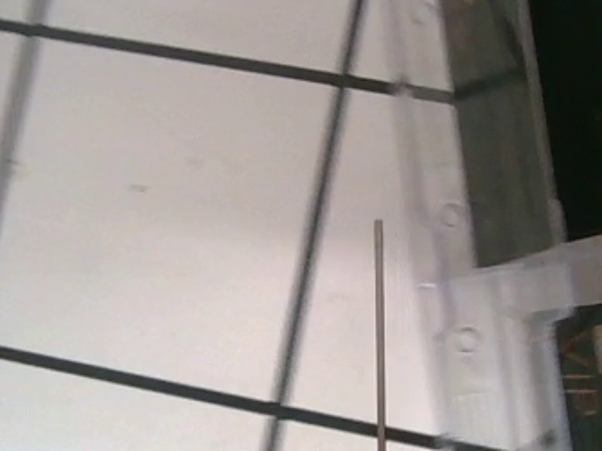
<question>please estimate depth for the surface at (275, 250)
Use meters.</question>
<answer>0.213 meters</answer>
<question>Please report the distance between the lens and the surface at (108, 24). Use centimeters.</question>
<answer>23.1 centimeters</answer>
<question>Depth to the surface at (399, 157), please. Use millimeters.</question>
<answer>211 millimeters</answer>
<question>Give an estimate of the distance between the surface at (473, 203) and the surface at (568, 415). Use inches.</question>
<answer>2.5 inches</answer>
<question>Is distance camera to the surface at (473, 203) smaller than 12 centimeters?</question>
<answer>No</answer>
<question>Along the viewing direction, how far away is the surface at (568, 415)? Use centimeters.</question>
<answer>16.3 centimeters</answer>
